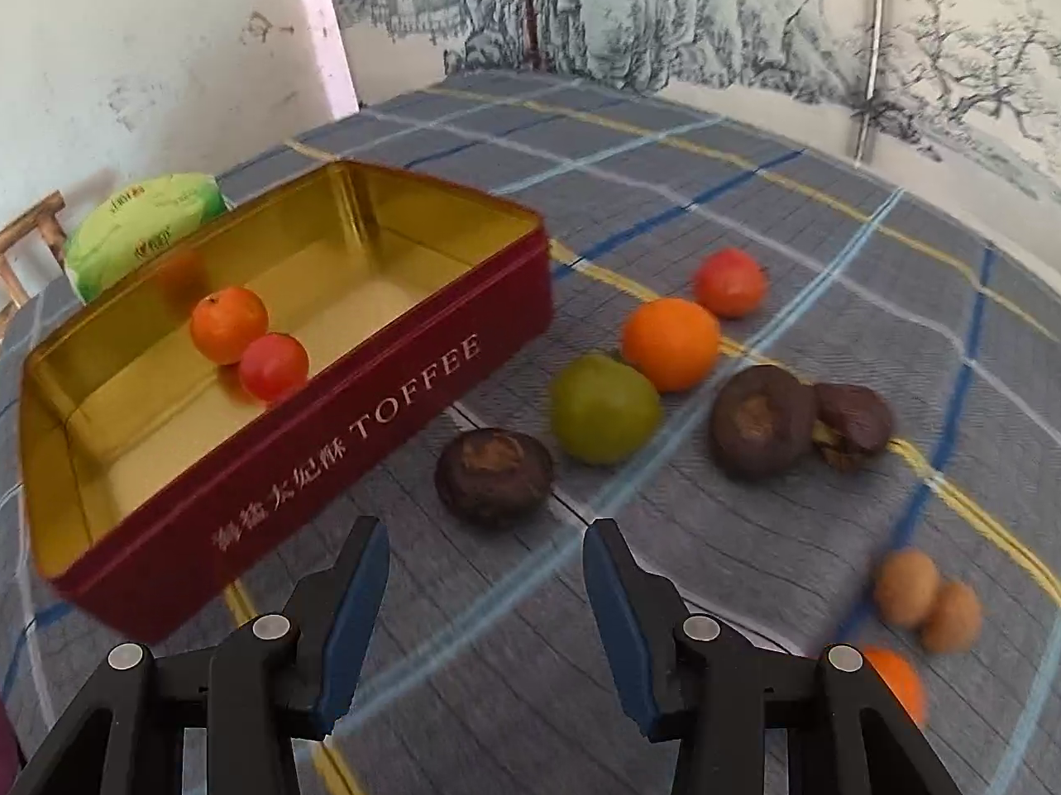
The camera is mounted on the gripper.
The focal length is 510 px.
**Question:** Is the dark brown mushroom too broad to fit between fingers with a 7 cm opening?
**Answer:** No.

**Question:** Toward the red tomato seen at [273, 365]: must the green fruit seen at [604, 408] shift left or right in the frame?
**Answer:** left

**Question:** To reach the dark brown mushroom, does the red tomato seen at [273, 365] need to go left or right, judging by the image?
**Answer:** right

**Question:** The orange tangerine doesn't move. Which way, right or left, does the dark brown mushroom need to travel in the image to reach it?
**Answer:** left

